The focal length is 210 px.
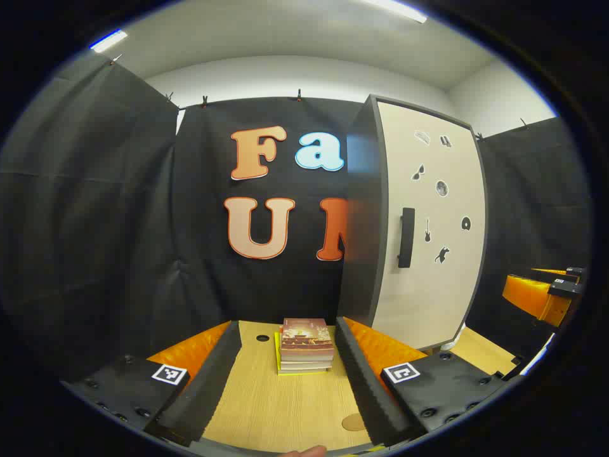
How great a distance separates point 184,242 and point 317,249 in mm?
653

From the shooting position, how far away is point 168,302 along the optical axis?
28.93 inches

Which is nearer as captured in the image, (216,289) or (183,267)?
(183,267)

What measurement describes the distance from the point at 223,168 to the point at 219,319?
94.2 cm

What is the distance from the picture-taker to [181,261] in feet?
2.847

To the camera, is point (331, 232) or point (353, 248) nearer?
point (353, 248)

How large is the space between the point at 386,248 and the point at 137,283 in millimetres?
895

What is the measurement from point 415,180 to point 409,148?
10.0 cm

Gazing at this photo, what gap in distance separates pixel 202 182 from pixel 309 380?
1.105 metres

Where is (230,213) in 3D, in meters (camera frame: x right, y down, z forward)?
(-0.363, -0.085, 0.965)

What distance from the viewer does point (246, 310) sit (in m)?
0.989

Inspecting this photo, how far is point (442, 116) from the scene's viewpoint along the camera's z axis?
1.418 ft

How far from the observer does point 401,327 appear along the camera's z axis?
46.8cm

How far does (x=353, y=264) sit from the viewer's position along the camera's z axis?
26.46 inches

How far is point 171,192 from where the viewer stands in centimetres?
84.2

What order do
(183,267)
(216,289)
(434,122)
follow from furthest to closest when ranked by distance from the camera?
(216,289), (183,267), (434,122)

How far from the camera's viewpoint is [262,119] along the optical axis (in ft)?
3.213

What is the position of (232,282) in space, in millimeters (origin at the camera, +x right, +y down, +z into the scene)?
(-369, 319, 982)

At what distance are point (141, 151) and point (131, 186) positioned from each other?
0.656 ft

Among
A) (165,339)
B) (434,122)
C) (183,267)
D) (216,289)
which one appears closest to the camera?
(434,122)

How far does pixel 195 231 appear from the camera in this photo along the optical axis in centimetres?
93.4

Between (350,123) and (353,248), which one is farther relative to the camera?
(350,123)

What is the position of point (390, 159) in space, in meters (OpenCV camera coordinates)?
(0.215, -0.193, 0.452)
